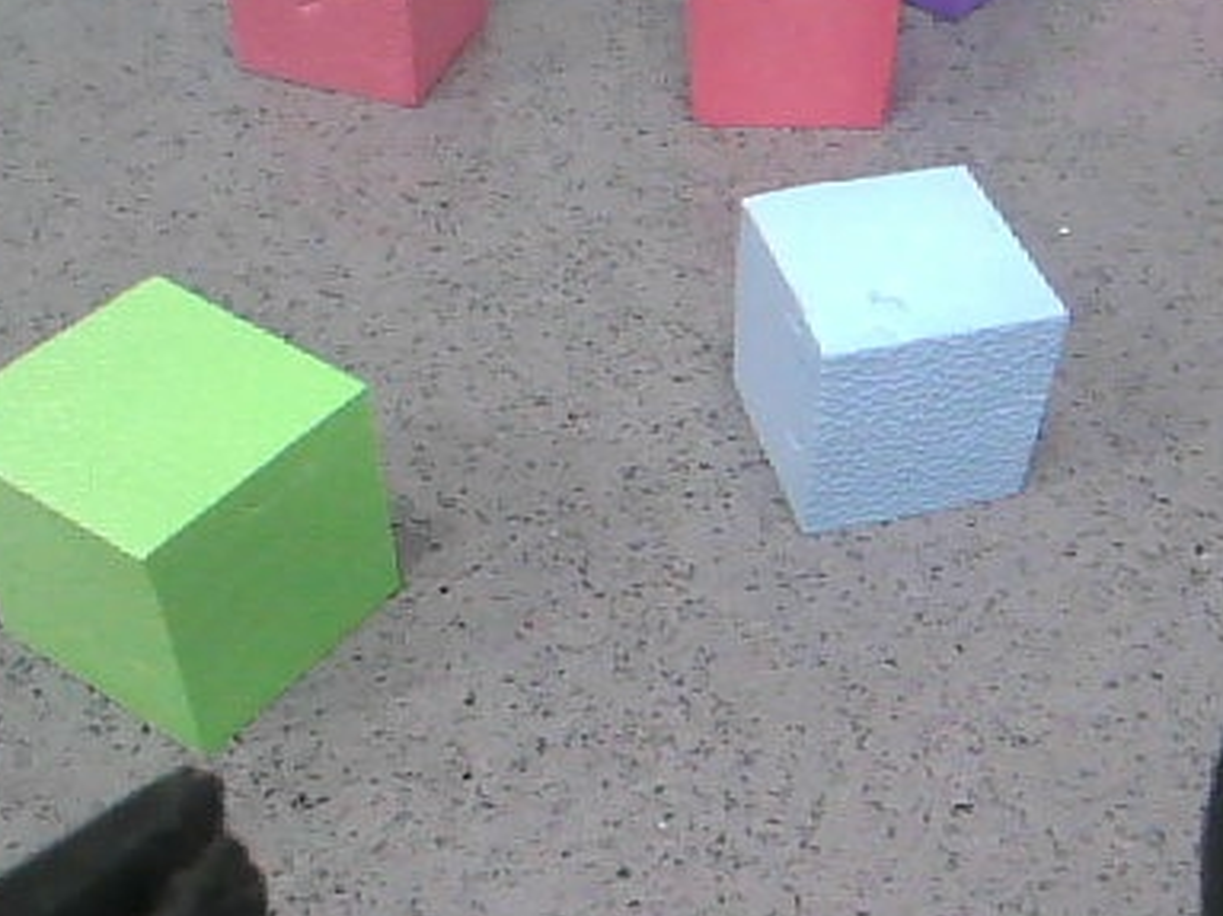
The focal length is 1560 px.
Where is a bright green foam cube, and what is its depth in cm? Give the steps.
Position in the image: (164, 477)
Edge pixels: (43, 346), (319, 657)
Span in the image = sqrt((319 - 43)**2 + (657 - 346)**2) = 416 px
Actual span ~ 8.4 cm
Distance = focal length * actual span / span in the image = 1560 * 8.4 / 416 = 31.5 cm
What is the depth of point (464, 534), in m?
0.376
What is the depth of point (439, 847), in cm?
31.8
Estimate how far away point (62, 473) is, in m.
0.296
